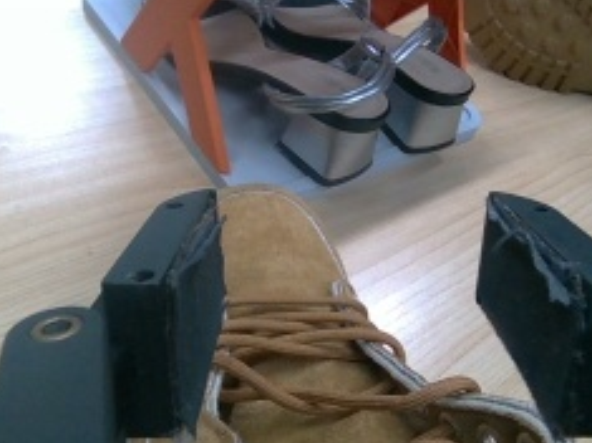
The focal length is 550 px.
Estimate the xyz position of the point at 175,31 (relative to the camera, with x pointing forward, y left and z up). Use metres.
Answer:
(0.323, 0.070, 0.111)

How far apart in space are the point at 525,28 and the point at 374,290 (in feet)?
1.052

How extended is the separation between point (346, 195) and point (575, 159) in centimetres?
23.4

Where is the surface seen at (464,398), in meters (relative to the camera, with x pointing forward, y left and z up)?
(0.140, -0.044, -0.047)

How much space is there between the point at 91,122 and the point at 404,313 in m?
0.232

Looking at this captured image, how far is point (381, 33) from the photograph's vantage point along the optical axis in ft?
1.527

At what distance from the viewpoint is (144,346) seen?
7.8 cm

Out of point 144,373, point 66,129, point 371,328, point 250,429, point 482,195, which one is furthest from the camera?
point 482,195

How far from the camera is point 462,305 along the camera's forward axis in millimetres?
329

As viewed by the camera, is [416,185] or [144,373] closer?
[144,373]

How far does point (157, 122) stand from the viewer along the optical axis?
0.374m

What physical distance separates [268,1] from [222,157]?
18.4 cm

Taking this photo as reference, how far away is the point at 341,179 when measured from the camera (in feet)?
1.161

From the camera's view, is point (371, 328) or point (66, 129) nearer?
point (371, 328)

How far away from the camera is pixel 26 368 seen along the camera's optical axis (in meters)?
0.065

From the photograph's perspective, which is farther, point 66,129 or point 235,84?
point 235,84

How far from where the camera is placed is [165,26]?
0.333m

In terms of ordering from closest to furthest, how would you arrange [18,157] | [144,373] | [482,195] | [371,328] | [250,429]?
[144,373], [250,429], [371,328], [18,157], [482,195]

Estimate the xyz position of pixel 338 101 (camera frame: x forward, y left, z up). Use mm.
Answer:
(298, -24, 65)

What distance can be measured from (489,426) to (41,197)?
0.885 feet

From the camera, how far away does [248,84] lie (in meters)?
0.409

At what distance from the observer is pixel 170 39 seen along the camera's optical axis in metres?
0.334

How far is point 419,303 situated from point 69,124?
24.7cm
